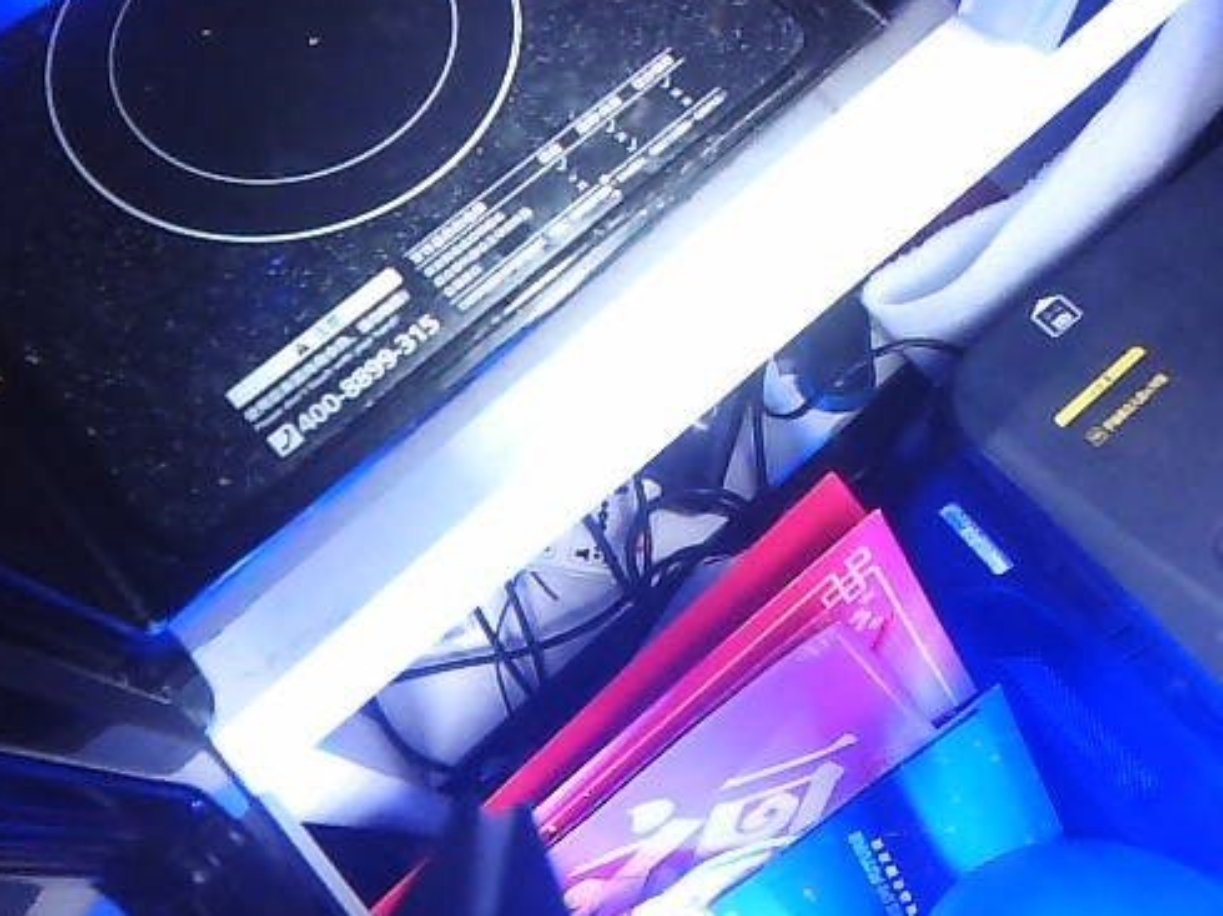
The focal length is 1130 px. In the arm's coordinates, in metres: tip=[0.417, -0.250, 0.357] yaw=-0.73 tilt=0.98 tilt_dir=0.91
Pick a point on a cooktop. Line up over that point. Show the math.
Cooktop: at (283, 143)
Where the gripper would land: (646, 908)
Offset right in the image: about -0.117 m
Offset up in the image: about 0.221 m
Image right, in the arm's axes = (cos(yaw), sin(yaw)) = (cos(-0.73), sin(-0.73)) = (0.745, -0.667)
Image up, in the arm's axes = (-sin(yaw), cos(yaw)) = (0.667, 0.745)
Move = offset right * image right + offset up * image up = -0.117 * (0.745, -0.667) + 0.221 * (0.667, 0.745) = (0.060, 0.243) m
Goal = tip + move = (0.417, -0.250) + (0.060, 0.243) = (0.477, -0.007) m
Length of the move = sqrt(0.060^2 + 0.243^2) = 0.250 m
Lined up already (within 0.02 m)? 0.250 >= 0.02, so no
